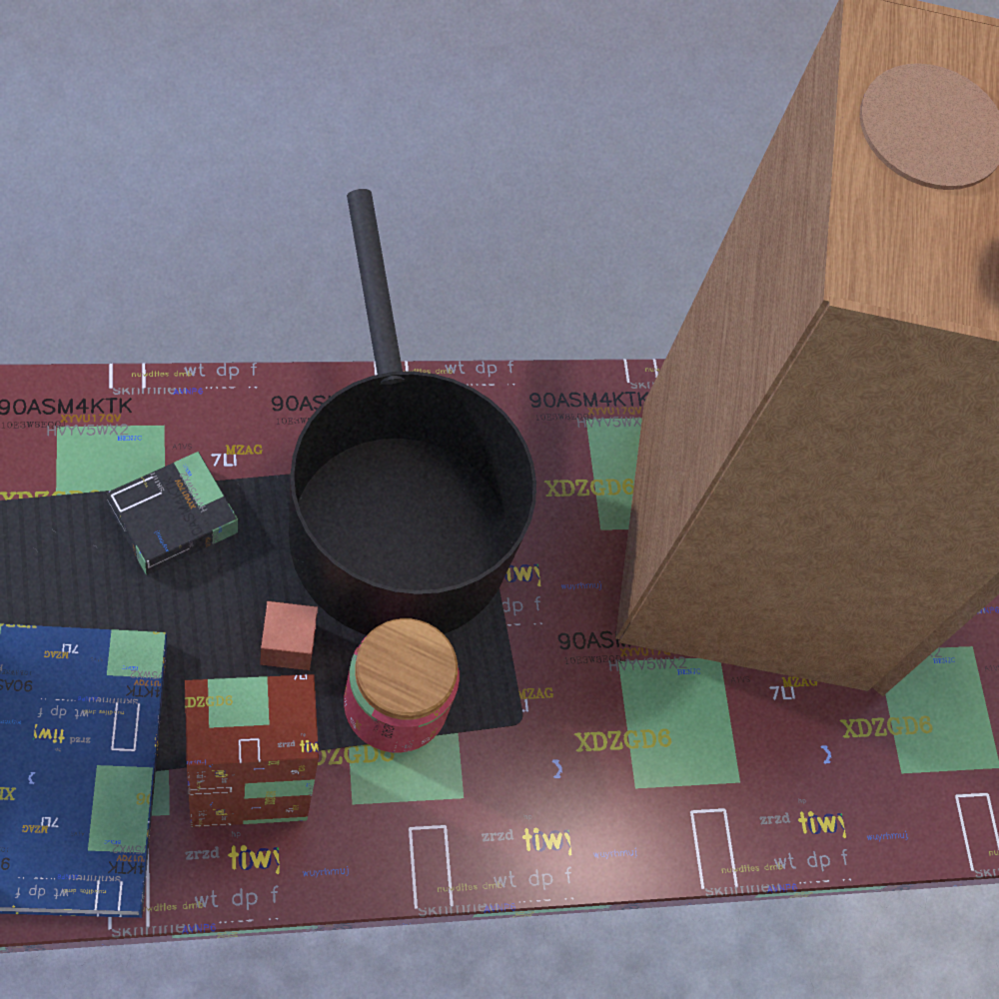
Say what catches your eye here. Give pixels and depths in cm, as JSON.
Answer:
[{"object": "jar", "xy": [401, 685], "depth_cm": 126.8}, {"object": "cube", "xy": [288, 635], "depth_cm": 133.0}]

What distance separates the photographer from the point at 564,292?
1.934m

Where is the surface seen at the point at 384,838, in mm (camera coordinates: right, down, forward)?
(-92, 272, 1314)

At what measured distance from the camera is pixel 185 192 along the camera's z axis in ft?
5.528

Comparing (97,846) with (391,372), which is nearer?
(97,846)

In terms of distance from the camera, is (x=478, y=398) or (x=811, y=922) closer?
(x=478, y=398)

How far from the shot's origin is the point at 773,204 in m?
1.118

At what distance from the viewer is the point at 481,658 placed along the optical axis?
139.0 centimetres

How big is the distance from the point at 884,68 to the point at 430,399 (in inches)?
20.55

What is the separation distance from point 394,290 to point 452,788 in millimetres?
736

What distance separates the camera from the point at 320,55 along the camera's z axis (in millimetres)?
1515

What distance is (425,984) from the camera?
206.5cm

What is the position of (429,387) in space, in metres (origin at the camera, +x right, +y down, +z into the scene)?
(-0.059, -0.095, 1.383)

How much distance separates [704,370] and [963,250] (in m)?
0.317

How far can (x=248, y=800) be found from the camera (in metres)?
1.237

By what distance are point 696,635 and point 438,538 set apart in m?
0.239

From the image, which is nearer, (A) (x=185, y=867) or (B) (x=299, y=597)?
(A) (x=185, y=867)

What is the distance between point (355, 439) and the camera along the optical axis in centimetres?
144.1
